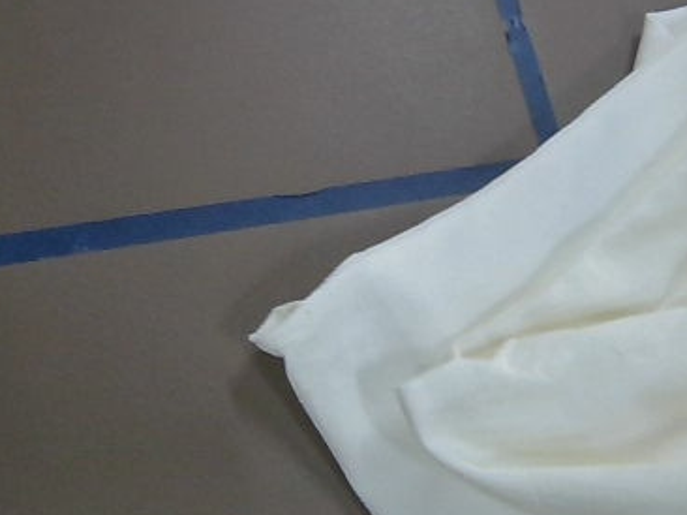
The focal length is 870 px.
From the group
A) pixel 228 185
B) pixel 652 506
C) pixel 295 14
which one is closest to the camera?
pixel 652 506

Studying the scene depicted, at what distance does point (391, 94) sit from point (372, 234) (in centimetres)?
5.3

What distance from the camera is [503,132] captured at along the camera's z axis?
31.6 cm

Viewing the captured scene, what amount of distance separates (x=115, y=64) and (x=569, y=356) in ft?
0.589

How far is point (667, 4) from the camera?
1.132 ft

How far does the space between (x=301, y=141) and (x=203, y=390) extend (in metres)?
0.089

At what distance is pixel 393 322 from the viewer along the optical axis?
27.6 cm

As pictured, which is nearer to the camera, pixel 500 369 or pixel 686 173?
pixel 500 369

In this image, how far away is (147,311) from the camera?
27.8 centimetres

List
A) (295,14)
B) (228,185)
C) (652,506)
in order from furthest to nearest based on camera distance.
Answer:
(295,14) → (228,185) → (652,506)

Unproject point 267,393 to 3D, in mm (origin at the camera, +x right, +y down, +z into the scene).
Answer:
(-23, 42, 277)

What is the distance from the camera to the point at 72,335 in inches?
10.72

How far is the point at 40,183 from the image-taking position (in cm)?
28.3

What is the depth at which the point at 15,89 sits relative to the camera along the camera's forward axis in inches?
11.44

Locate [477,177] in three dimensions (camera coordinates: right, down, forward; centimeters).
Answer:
(4.8, -2.8, 30.9)

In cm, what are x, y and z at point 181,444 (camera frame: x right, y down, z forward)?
(-4.8, 5.5, 26.9)

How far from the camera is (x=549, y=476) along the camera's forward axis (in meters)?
0.268

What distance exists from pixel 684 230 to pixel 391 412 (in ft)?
0.424

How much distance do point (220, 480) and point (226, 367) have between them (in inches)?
1.31

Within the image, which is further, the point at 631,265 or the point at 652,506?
the point at 631,265

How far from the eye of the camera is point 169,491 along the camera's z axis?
265mm

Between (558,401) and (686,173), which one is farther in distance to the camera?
(686,173)
